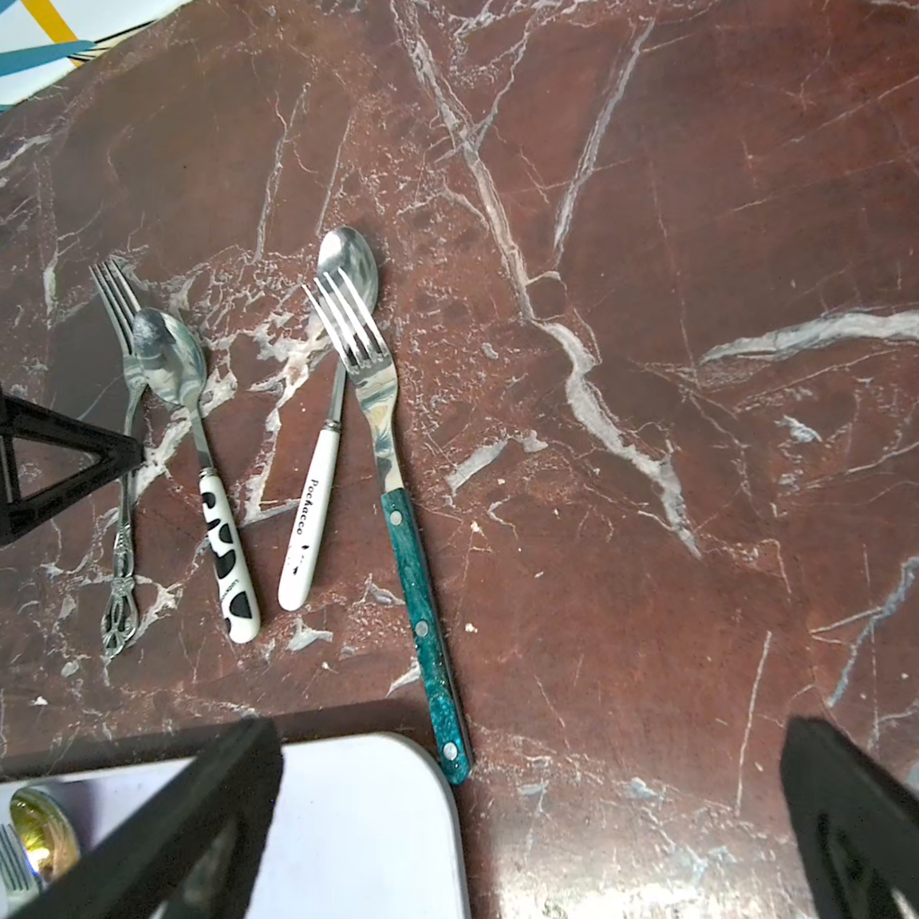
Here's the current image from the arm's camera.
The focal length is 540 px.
Prompt: If a conveyor moved the cow-pattern handle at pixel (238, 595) sideways until it reached the gripper, would it carry the cow-pattern handle right or left in the camera image? Return JSON.
Response: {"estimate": "right"}

Prompt: If I push the cow-pattern handle from its left side, will it move toward the centre or away from the centre of the photo? Return JSON.
Response: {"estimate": "toward the centre"}

